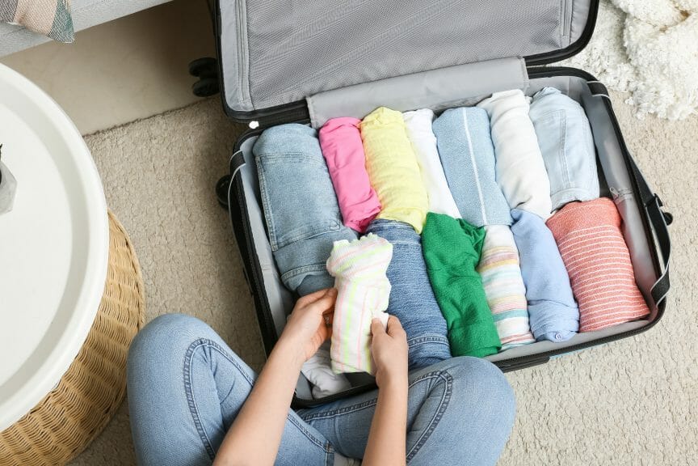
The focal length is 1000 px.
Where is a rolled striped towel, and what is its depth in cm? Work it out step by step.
Location: (358, 299)
Edge pixels: (350, 370), (369, 233)
Size in pixels = √((369 - 350)² + (370 - 233)²) = 138 px
Actual size ≈ 19.9 cm
Distance = focal length · actual size / size in pixels = 1000 · 19.9 / 138 = 144.2 cm
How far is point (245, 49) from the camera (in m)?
1.59
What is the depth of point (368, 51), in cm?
161.4
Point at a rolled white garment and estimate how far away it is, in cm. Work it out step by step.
Location: (518, 154)
Edge pixels: (500, 92), (540, 217)
Size in pixels = √((540 - 500)² + (217 - 92)²) = 131 px
Actual size ≈ 21.0 cm
Distance = focal length · actual size / size in pixels = 1000 · 21.0 / 131 = 160.3 cm
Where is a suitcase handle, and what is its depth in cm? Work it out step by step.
Location: (658, 227)
Edge pixels: (628, 154), (666, 295)
Size in pixels = √((666 - 628)² + (295 - 154)²) = 146 px
Actual size ≈ 22.1 cm
Distance = focal length · actual size / size in pixels = 1000 · 22.1 / 146 = 151.4 cm
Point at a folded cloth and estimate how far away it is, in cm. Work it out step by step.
Location: (299, 205)
Edge pixels: (284, 124), (313, 291)
Size in pixels = √((313 - 284)² + (291 - 124)²) = 169 px
Actual size ≈ 26.4 cm
Distance = focal length · actual size / size in pixels = 1000 · 26.4 / 169 = 156.2 cm
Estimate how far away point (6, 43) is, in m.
1.52
